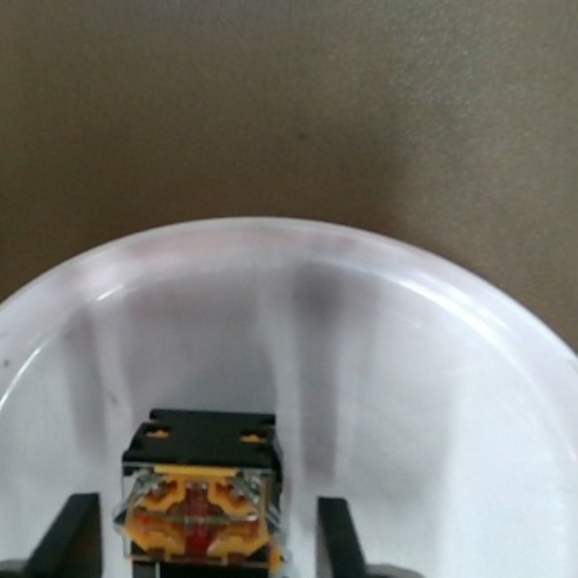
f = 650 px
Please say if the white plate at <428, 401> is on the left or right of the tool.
Right
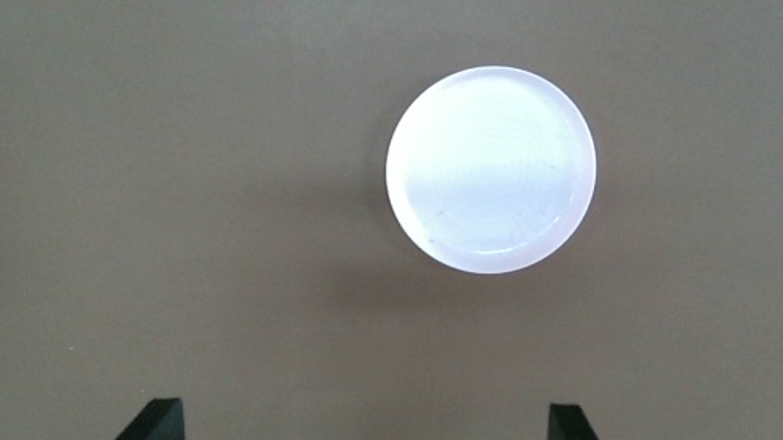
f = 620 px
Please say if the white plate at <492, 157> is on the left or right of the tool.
Right
